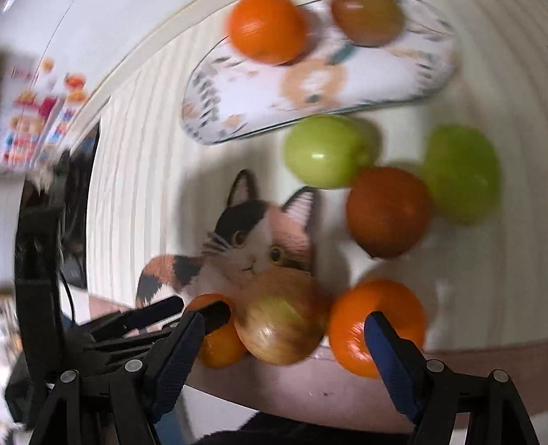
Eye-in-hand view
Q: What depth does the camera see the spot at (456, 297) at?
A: 13.5 cm
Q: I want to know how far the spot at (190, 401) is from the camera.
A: 118.9 cm
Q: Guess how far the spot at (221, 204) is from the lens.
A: 24.2 cm
